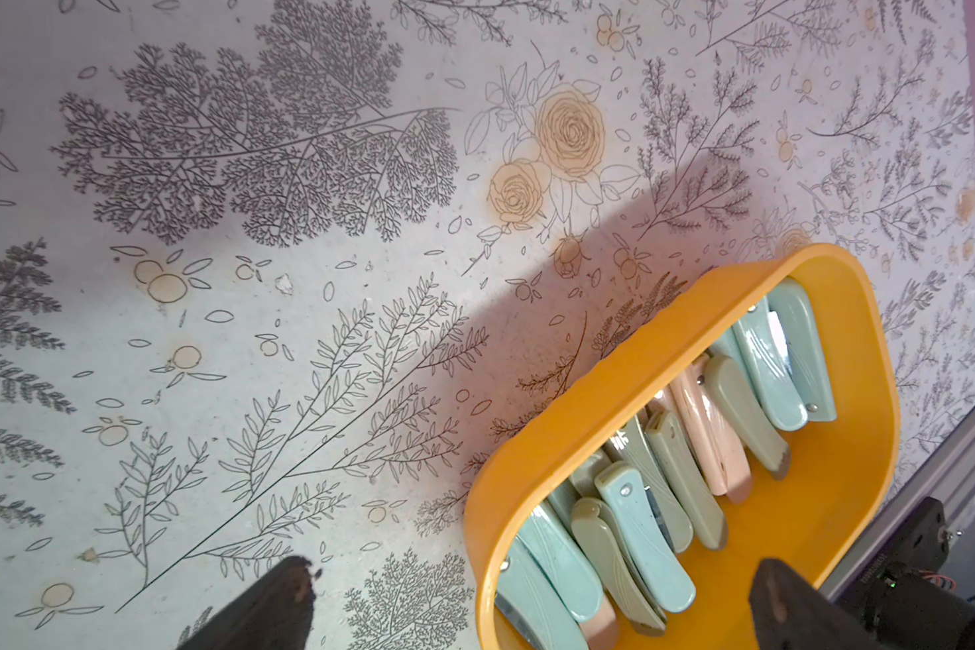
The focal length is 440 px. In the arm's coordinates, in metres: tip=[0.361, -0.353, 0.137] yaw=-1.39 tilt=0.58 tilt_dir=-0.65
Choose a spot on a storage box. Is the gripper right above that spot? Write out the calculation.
Storage box: at (804, 515)
Spot straight below the gripper: (426, 414)
Gap right in the picture ≈ 0.215 m
Gap up in the picture ≈ -0.075 m
Picture right, in the arm's axes = (cos(yaw), sin(yaw)) = (cos(-1.39), sin(-1.39)) = (0.180, -0.984)
Picture up, in the arm's axes = (-sin(yaw), cos(yaw)) = (0.984, 0.180)
Move = gap right × picture right + gap up × picture up = 0.215 × (0.180, -0.984) + (-0.075) × (0.984, 0.180) = (-0.035, -0.225) m
Target = tip + move = (0.361, -0.353) + (-0.035, -0.225) = (0.326, -0.578) m
Length of the move = √((-0.035)² + (-0.225)²) = 0.228 m
Lined up (within 0.02 m)? 0.228 ≥ 0.02, so no
